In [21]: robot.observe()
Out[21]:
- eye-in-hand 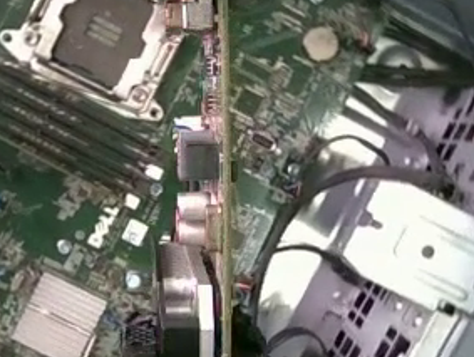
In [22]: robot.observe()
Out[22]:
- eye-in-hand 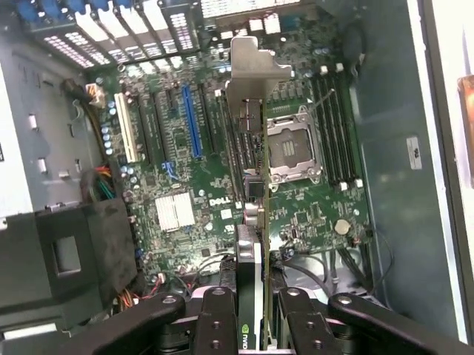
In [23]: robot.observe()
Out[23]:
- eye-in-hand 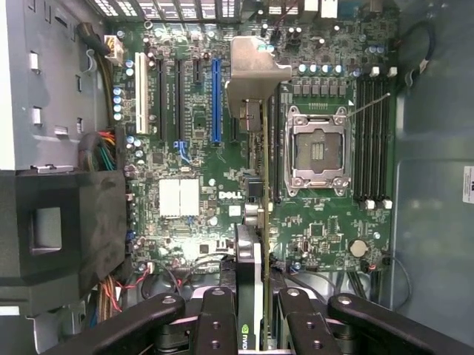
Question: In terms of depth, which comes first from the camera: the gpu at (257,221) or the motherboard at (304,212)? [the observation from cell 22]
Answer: gpu

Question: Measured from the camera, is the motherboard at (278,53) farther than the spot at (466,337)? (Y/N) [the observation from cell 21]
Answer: Y

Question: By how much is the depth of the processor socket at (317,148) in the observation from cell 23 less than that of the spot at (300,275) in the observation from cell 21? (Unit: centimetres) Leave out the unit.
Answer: 7.9

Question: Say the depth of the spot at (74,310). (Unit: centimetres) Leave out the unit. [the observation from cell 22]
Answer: 24.5

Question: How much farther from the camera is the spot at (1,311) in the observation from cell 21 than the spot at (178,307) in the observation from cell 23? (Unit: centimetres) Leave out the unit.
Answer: 27.9

